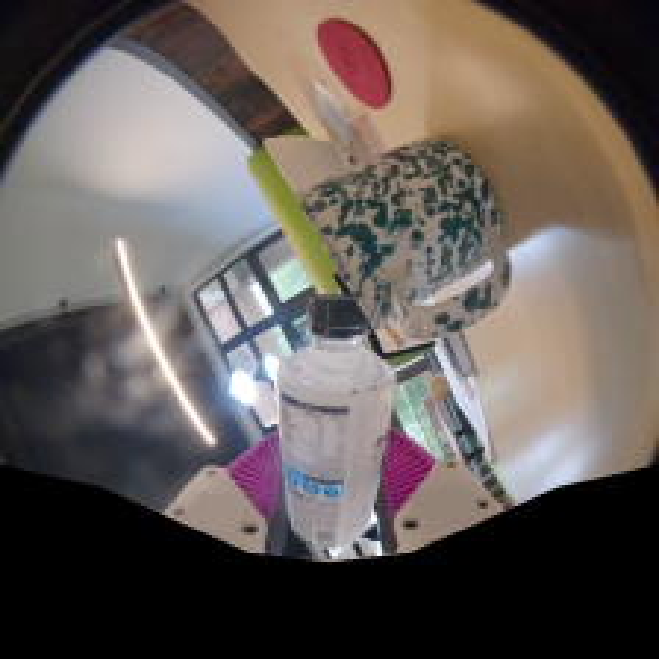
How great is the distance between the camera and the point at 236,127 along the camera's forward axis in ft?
2.782

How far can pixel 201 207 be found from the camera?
1.809 meters

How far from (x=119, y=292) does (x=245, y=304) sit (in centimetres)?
179.3

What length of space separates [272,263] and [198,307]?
1.298 m

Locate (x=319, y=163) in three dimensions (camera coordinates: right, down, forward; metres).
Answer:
(-0.017, -0.238, 0.317)

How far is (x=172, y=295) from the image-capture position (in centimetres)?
313.6

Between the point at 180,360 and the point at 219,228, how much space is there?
67.63 inches

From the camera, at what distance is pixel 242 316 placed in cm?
346.0

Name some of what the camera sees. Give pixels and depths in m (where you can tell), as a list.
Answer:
- clear water bottle (328, 436)
- tilted speckled mug (413, 236): 0.095 m

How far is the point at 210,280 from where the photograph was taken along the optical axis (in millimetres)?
3358

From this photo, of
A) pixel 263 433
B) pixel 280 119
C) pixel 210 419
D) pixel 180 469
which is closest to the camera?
pixel 280 119

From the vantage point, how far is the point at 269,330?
340.5 cm

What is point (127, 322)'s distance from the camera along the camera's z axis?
220.6 cm

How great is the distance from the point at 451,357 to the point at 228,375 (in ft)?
11.663

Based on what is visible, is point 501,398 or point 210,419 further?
point 210,419

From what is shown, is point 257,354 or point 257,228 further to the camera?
point 257,354

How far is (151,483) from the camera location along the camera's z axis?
65.10 inches

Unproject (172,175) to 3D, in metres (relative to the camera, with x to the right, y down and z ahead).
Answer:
(-1.033, -0.994, 1.193)
